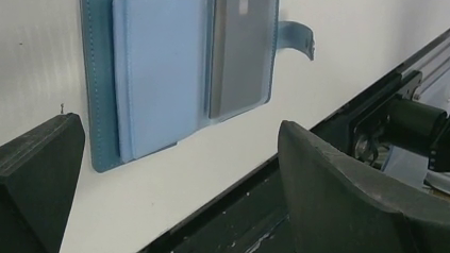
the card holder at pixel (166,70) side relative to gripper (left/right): left
